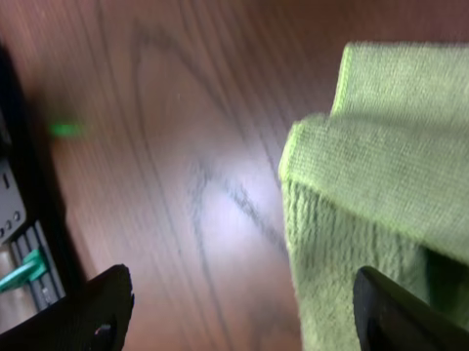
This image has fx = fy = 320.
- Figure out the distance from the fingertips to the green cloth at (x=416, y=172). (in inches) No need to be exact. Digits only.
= 3
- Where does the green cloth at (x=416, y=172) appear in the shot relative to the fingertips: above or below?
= above
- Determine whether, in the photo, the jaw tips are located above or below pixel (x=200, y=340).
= above
